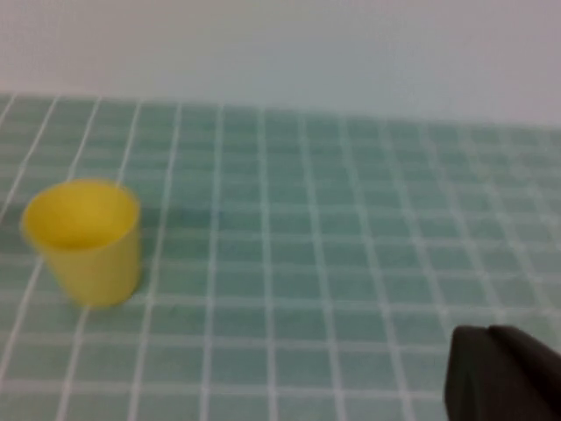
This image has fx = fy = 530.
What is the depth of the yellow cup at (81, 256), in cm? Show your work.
Real size ~ 9.7 cm
Endpoints: (79, 180), (83, 305)
Size in the image = sqrt((83 - 79)**2 + (305 - 180)**2) = 125 px
Depth = focal length * real size / size in the image = 530 * 9.7 / 125 = 41.1 cm
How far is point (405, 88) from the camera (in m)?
0.641
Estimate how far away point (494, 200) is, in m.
0.569
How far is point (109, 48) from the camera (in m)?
0.604
